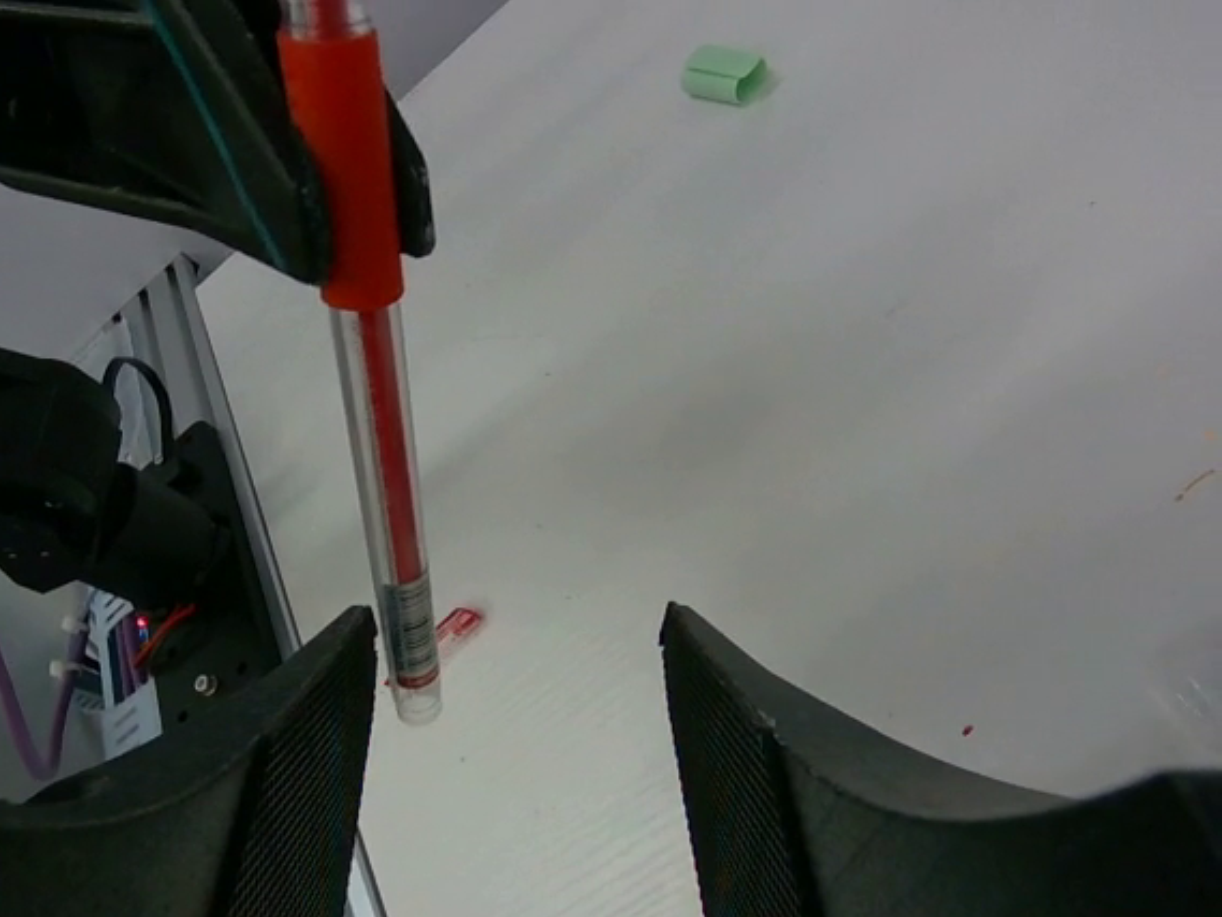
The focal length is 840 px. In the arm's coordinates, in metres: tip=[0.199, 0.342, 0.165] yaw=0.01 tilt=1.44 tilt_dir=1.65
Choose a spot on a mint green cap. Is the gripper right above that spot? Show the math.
Mint green cap: at (718, 74)
Going straight down, the gripper lands at: (519, 632)
Gap right in the picture ~ 0.041 m
Gap up in the picture ~ 0.337 m
Picture right, in the arm's axes = (cos(yaw), sin(yaw)) = (cos(0.01), sin(0.01)) = (1.000, 0.010)
Picture up, in the arm's axes = (-sin(yaw), cos(yaw)) = (-0.010, 1.000)
Move = gap right * picture right + gap up * picture up = 0.041 * (1.000, 0.010) + 0.337 * (-0.010, 1.000) = (0.038, 0.337) m
New position = tip + move = (0.199, 0.342) + (0.038, 0.337) = (0.237, 0.679) m
Length of the move = sqrt(0.038**2 + 0.337**2) = 0.339 m
Lined up (within 0.02 m)? 0.339 >= 0.02, so no
